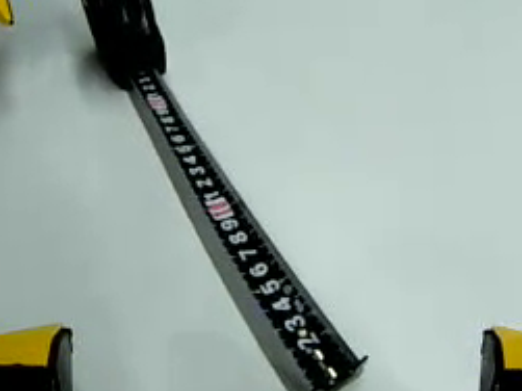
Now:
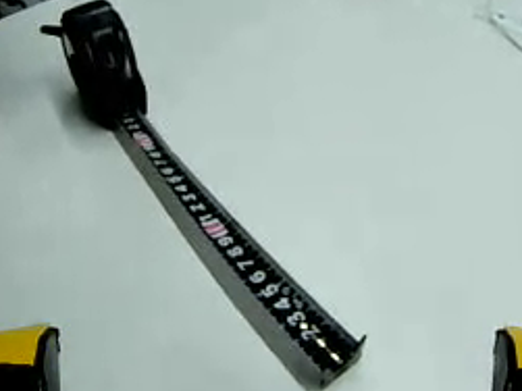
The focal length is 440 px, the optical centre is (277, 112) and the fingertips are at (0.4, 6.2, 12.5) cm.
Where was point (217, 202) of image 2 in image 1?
[225, 179]
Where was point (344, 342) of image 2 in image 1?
[343, 357]
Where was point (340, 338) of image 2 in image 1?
[339, 353]
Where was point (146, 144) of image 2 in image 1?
[159, 107]
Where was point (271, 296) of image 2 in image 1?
[271, 294]
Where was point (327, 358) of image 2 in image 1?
[322, 374]
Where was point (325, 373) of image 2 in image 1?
out of view
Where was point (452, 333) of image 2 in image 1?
[458, 333]
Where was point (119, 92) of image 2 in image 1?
[136, 49]
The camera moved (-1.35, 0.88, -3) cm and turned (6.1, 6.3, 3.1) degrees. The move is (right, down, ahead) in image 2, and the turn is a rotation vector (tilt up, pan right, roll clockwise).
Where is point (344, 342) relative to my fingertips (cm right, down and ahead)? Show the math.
In image 1: (343, 357)
Lens distortion: significant, but it mostly cancels in the depth
Corrected for the turn = (343, 357) rotated by (-6.1, -6.3, -3.1) degrees = (312, 416)
Shift in y = 416 − 342 = 74 px
Pixels from centre = 416 − 112 = 304 px
Depth = (focal length × move down − pixels from centre × move ahead) ÷ shift = (440 × 0.88 − 304 × (-3)) ÷ 74 = (387.2 − (-912)) ÷ 74 = 1299.2 ÷ 74 = 17.6 cm
Right of the camera ≈ 3.0 cm
Down from the camera ≈ 10.3 cm
From the fingertips = (right, down, depth) − fingertips = (3.0, 10.3, 17.6) − (0.4, 6.2, 12.5) = (2.6, 4.1, 5.1) cm
Between the fingers? no
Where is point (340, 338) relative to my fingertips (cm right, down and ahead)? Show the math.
In image 1: (339, 353)
Lens distortion: significant, but it mostly cancels in the depth
Corrected for the turn = (339, 353) rotated by (-6.1, -6.3, -3.1) degrees = (308, 412)
Shift in y = 412 − 338 = 74 px
Pixels from centre = 412 − 112 = 300 px
Depth = (focal length × move down − pixels from centre × move ahead) ÷ shift = (440 × 0.88 − 300 × (-3)) ÷ 74 = (387.2 − (-900)) ÷ 74 = 1287.2 ÷ 74 = 17.4 cm
Right of the camera ≈ 2.7 cm
Down from the camera ≈ 10.0 cm
From the fingertips = (right, down, depth) − fingertips = (2.7, 10.0, 17.4) − (0.4, 6.2, 12.5) = (2.3, 3.8, 4.9) cm
Between the fingers? no
